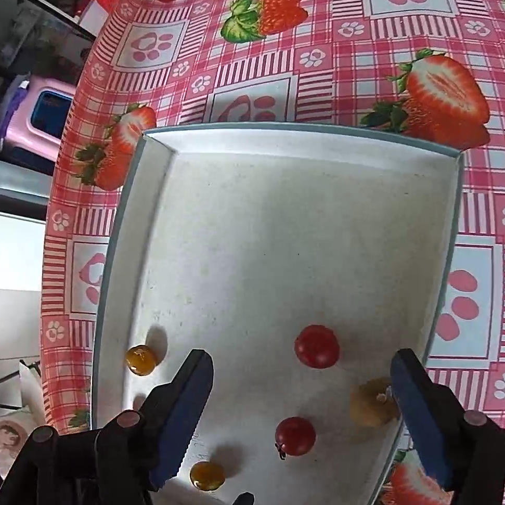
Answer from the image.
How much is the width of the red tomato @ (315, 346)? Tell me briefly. 0.022 meters
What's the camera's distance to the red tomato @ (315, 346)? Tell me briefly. Around 0.158 meters.
